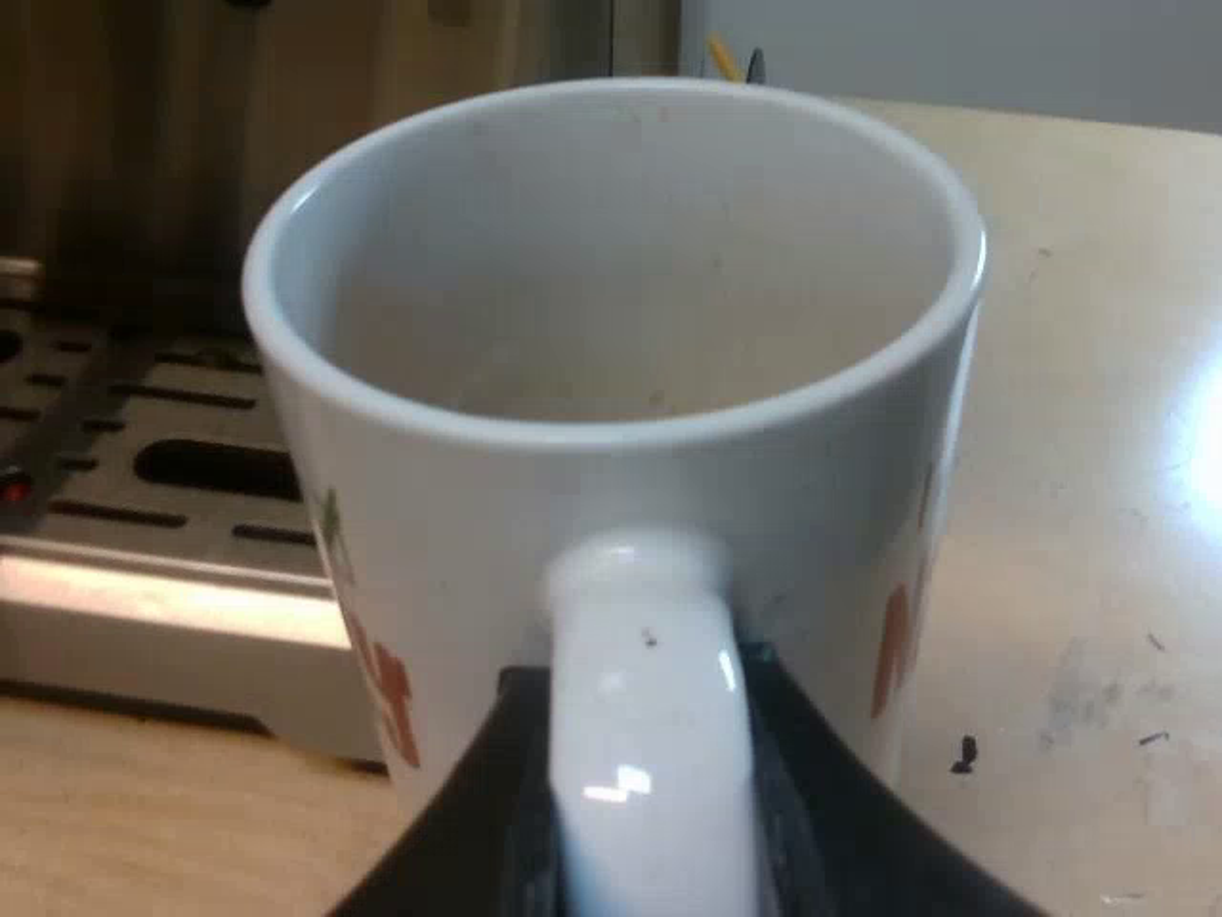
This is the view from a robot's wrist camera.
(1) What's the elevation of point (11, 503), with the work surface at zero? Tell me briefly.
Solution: It's 2.1 inches up.
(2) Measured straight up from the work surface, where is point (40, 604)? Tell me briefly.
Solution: It's 1.9 inches up.
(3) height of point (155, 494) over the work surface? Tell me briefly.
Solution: Its height is 2.2 inches.
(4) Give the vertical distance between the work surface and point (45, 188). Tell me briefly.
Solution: Its height is 3.4 inches.
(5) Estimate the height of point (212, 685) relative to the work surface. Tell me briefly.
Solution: It's 1.2 inches up.
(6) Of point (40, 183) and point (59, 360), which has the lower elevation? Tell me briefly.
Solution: Point (59, 360) is lower.
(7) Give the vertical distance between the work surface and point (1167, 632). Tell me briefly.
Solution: It's 0.0 inches up.
